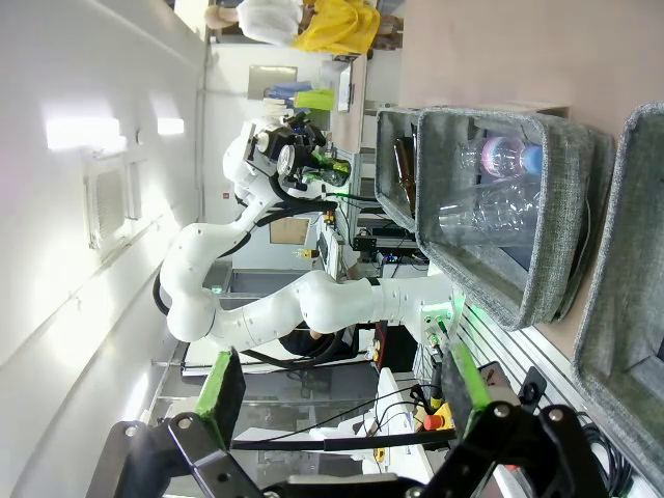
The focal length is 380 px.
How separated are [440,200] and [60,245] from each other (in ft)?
8.122

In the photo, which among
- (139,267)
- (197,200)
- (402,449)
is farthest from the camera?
(197,200)

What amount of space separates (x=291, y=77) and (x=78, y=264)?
13.992 ft

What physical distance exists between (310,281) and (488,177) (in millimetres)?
510

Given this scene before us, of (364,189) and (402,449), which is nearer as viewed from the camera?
(402,449)

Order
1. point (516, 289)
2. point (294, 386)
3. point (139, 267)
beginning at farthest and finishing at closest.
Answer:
point (294, 386) → point (139, 267) → point (516, 289)

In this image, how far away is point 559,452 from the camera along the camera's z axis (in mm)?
75

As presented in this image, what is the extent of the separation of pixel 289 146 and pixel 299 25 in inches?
72.77

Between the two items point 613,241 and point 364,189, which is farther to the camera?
point 364,189

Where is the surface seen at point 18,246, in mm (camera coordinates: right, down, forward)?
(-1781, -54, 1591)

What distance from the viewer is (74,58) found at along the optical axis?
6.233 ft

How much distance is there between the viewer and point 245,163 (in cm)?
79.8

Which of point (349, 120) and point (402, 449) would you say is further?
point (349, 120)

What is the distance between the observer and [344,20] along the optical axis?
1980 mm

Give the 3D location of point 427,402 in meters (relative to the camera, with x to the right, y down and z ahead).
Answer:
(0.272, 0.413, 0.981)

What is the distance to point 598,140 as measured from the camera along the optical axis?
0.285 m

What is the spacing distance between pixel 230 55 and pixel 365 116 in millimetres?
4105

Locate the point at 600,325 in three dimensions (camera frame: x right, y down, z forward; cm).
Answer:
(21.7, 5.6, 24.4)

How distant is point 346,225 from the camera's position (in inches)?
94.42

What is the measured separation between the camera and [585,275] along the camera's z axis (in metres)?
0.332

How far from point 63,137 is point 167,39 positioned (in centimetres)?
233.1

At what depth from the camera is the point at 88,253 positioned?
2.435 metres

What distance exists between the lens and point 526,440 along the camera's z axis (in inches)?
3.36
